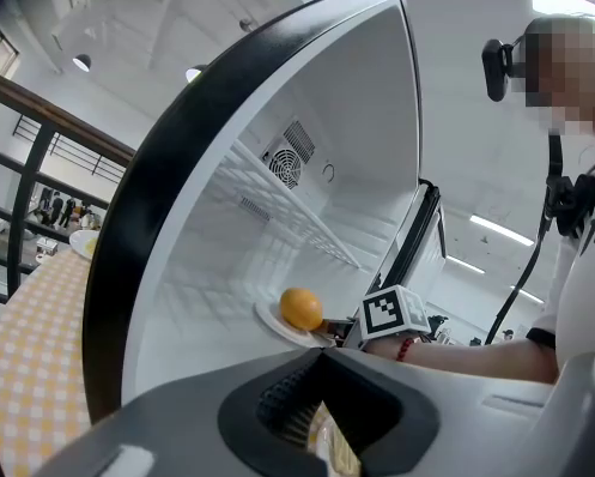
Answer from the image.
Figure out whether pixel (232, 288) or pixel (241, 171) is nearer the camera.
Pixel (241, 171).
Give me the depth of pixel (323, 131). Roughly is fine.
0.36 m.
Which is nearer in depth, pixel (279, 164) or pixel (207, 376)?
Pixel (207, 376).
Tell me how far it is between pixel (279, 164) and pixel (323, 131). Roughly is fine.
0.13 m.
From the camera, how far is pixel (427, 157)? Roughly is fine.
2.63 m.
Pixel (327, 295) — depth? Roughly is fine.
0.39 m.
